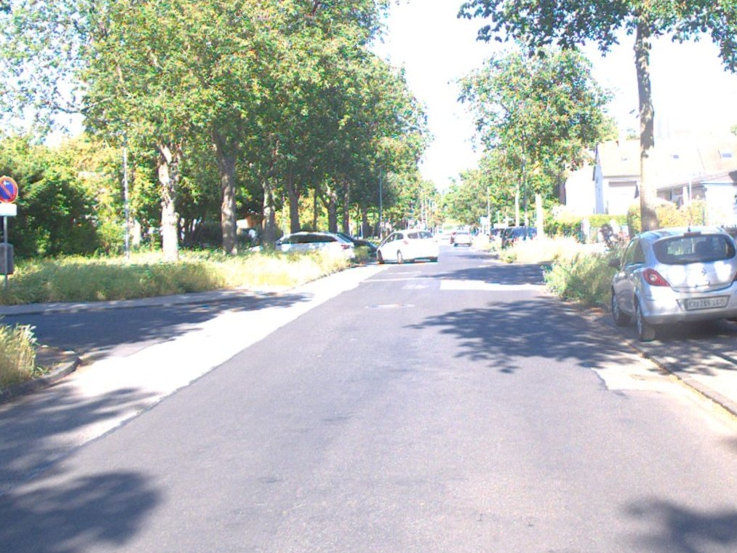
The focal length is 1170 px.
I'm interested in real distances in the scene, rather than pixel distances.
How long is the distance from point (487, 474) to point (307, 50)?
3381 centimetres

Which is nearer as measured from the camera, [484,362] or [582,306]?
[484,362]

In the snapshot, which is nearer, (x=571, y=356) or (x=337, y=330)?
(x=571, y=356)

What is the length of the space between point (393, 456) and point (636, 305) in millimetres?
9466

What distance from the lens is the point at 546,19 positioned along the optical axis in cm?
2314

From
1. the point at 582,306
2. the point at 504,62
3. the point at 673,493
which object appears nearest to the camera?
the point at 673,493

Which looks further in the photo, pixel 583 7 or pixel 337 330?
pixel 583 7

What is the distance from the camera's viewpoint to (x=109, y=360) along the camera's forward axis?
51.8ft

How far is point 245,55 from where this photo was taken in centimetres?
3083

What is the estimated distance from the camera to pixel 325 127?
52106 mm

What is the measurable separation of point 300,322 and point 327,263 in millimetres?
24220

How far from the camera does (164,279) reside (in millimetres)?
30160

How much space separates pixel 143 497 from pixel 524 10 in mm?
16381

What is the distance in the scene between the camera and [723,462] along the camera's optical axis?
25.6 feet

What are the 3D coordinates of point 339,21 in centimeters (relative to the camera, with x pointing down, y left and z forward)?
(-894, 107, 4333)

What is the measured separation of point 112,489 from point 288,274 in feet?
89.9

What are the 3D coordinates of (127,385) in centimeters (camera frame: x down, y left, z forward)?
(111, 258, 1313)

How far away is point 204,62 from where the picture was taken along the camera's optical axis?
107ft

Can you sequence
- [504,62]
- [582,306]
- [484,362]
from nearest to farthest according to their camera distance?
[484,362] < [582,306] < [504,62]

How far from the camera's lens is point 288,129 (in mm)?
46680

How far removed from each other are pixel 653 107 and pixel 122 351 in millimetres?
11512

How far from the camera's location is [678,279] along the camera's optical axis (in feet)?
51.4

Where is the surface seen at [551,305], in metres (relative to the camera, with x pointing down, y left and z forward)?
(0.56, -3.59, 22.90)
